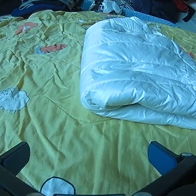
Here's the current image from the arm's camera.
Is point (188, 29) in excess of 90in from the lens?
No.
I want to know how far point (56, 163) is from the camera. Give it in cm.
Around 23.1cm.
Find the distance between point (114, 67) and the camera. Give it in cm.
It's about 30.2cm away.
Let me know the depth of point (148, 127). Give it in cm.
Approximately 30.5cm.
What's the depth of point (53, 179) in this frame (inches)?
Close to 8.4in.
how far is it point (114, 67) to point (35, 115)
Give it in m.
About 0.153m, straight-line.
